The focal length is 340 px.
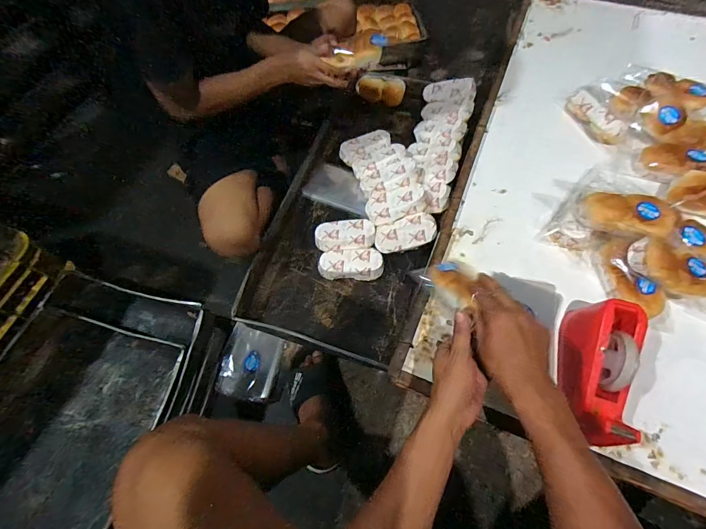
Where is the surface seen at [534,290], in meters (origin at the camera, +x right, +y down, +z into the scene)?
(0.328, 0.047, 0.616)

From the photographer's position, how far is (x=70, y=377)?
74.6 centimetres

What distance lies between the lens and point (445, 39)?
68.19 inches

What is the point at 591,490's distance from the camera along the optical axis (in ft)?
1.044

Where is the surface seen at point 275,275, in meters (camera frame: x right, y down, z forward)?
(-0.180, 0.026, 0.788)

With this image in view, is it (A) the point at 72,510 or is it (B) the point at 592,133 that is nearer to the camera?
(A) the point at 72,510

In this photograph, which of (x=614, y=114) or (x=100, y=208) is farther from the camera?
(x=100, y=208)

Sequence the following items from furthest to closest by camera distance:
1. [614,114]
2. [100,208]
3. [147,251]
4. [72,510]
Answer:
1. [147,251]
2. [100,208]
3. [614,114]
4. [72,510]

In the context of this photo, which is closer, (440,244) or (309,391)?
(440,244)

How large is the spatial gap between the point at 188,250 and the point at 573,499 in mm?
1087

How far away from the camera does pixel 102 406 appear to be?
67.1 centimetres

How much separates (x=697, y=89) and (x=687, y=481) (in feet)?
2.557

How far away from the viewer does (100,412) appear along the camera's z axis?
0.664m

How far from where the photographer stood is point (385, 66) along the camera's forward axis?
121.9cm

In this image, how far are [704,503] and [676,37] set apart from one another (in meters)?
1.072

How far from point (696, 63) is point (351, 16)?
89.1 centimetres

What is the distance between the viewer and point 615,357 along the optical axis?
0.477 metres

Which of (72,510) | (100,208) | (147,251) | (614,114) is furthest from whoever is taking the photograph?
(147,251)

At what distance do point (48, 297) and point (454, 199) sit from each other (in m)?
0.870

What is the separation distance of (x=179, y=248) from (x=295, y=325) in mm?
565

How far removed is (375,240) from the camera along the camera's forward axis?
770 millimetres

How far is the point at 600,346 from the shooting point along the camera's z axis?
49.0 cm

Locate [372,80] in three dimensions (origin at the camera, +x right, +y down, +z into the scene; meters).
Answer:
(0.057, -0.530, 0.980)
